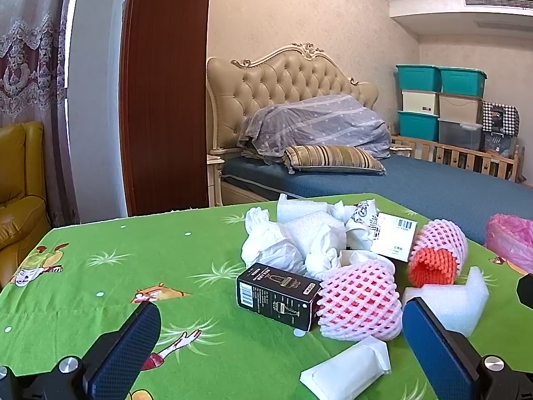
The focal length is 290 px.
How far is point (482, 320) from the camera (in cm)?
27.1
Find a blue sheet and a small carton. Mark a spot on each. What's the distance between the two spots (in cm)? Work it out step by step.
Blue sheet: at (461, 197), depth ~ 124.9 cm
Small carton: at (284, 296), depth ~ 27.1 cm
Difference in the image plane ~ 91.2 cm
Depth difference = 124.9 - 27.1 = 97.8 cm
Distance = sqrt(difference in the image plane**2 + depth difference**2) = sqrt(91.2**2 + 97.8**2) = 133.7 cm
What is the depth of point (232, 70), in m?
1.96
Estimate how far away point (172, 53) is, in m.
0.73
